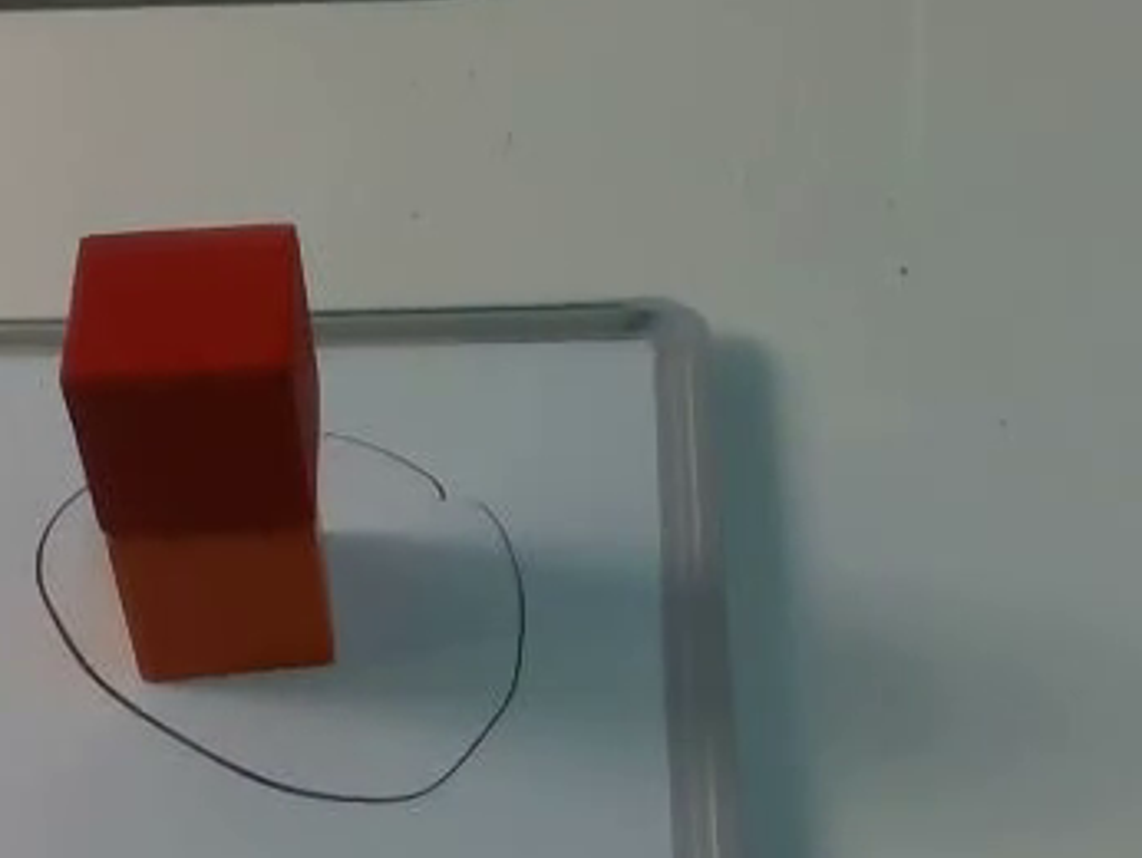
Going from the top of the image toward the bottom, which do you get to later: the top cube located at [193, 381] or the bottom cube located at [216, 602]? Answer: the bottom cube
After mirroring the image top-to-bottom, is the bottom cube located at [216, 602] on the right or left side? Answer: left
After a quarter turn clockwise of the image, which of the bottom cube located at [216, 602] or the top cube located at [193, 381] lies closer to the right edge? Answer: the top cube
